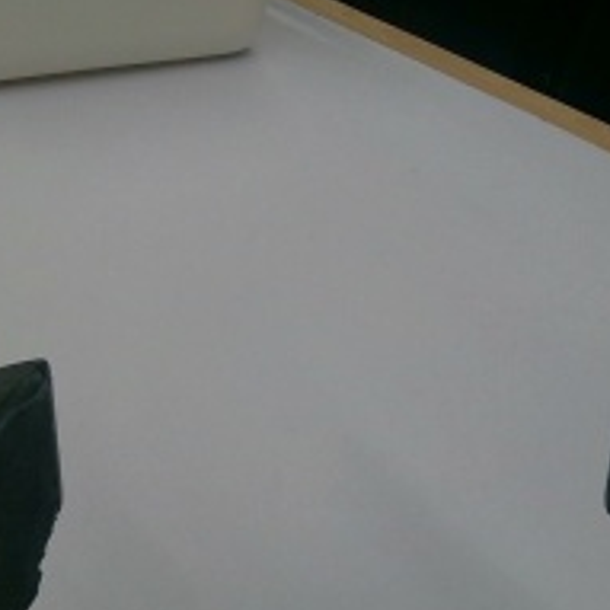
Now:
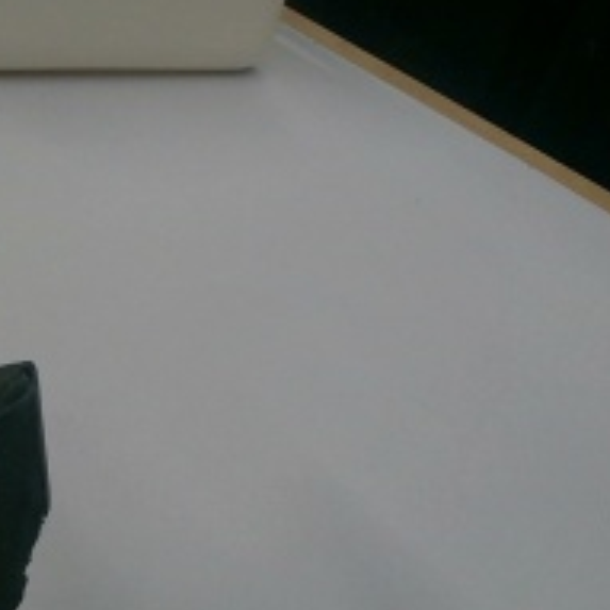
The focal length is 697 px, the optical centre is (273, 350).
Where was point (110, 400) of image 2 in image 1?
[81, 407]
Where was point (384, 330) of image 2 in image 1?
[372, 311]
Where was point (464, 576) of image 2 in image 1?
[443, 565]
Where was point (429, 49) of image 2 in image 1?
[459, 4]
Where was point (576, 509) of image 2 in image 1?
[572, 486]
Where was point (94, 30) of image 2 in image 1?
[76, 31]
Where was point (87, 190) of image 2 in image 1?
[70, 194]
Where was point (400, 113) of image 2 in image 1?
[404, 79]
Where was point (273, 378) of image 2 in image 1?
[249, 371]
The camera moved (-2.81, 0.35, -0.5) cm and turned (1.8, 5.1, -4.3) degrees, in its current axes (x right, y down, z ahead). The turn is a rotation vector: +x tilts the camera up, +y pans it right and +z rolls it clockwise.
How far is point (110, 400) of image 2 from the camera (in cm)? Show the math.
Same point in image 1: (81, 407)
Lens distortion: small
With the camera's turn undone = (81, 407) rotated by (-1.8, -5.1, 4.3) degrees = (7, 414)
Disparity in x = 7 - 110 = -103 px
Pixels from centre = 7 - 273 = -266 px
Depth = (focal length · move right - pixels from centre · move ahead) / disparity = (697 · (-2.81) - (-266) · (-0.5)) / (-103) = (-1958.57 - 133) / (-103) = -2091.57 / (-103) = 20.3 cm
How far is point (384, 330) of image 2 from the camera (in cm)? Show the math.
Same point in image 1: (372, 311)
Lens distortion: small
With the camera's turn undone = (372, 311) rotated by (-1.8, -5.1, 4.3) degrees = (311, 338)
Disparity in x = 311 - 384 = -73 px
Pixels from centre = 311 - 273 = 38 px
Depth = (focal length · move right - pixels from centre · move ahead) / disparity = (697 · (-2.81) - 38 · (-0.5)) / (-73) = (-1958.57 - (-19)) / (-73) = -1939.57 / (-73) = 26.6 cm
